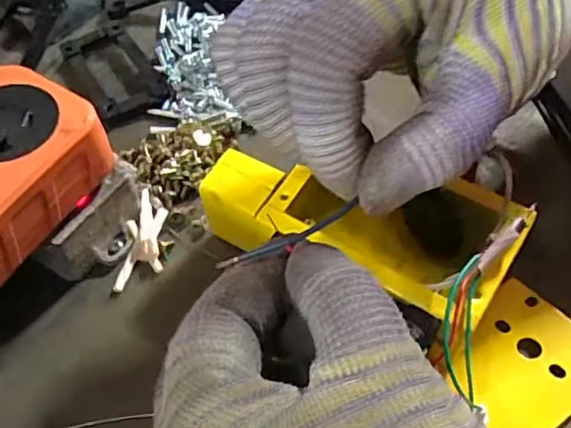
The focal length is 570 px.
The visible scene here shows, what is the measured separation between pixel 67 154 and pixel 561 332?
0.22 meters

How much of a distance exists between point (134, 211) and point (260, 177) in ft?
0.23

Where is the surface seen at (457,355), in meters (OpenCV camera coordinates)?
(0.062, 0.052, 0.202)

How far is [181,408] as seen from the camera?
0.430 ft

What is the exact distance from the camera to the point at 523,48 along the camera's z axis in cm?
18.3

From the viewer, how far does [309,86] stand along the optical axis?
161mm

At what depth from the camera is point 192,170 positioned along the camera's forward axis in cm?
30.0

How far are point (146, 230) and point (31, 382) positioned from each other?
0.281 feet

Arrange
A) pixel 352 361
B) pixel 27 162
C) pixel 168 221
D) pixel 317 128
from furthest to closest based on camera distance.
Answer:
pixel 168 221
pixel 27 162
pixel 317 128
pixel 352 361

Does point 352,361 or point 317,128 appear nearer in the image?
point 352,361

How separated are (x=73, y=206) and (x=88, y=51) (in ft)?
0.51

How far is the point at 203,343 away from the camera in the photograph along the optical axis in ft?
0.48

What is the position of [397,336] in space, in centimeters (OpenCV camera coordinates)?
(2.8, 3.1, 14.1)

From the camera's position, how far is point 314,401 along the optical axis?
5.07 inches

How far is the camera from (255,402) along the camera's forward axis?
0.13 m

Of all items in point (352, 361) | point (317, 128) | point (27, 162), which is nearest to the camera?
point (352, 361)

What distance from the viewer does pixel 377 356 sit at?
0.444 feet

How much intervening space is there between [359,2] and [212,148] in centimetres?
16.6

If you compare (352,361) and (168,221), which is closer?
(352,361)

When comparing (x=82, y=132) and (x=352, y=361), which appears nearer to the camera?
(x=352, y=361)

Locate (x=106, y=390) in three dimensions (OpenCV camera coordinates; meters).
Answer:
(-0.076, 0.075, 0.231)

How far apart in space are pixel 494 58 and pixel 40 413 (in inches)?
8.39

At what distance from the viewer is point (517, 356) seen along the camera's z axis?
0.24m
